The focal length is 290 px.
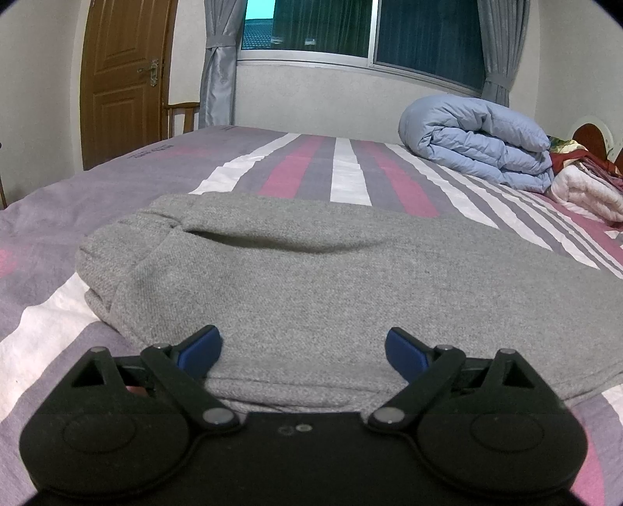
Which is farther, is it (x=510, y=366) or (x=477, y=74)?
(x=477, y=74)

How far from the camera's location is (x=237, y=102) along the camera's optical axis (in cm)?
146.8

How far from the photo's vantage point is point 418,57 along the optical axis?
1319mm

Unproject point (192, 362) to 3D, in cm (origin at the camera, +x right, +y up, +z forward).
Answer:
(-4.3, -3.8, 10.4)

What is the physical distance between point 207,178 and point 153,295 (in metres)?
0.330

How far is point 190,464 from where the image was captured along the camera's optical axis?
0.141ft

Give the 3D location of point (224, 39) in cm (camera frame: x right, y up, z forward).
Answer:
(-43.4, 123.2, 118.6)

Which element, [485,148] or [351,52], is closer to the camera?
[485,148]

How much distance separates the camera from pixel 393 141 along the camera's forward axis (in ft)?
5.114

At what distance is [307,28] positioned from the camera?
4.196 feet

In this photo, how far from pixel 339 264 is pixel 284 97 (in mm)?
1578

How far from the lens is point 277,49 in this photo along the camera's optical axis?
1.346 m

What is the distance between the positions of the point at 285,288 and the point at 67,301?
158 mm

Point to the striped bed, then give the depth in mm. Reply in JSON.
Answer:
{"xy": [117, 187], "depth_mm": 374}

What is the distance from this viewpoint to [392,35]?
126.5cm

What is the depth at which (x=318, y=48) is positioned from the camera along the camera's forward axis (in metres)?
1.338

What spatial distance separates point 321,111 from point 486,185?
45.42 inches

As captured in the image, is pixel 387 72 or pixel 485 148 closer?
pixel 485 148
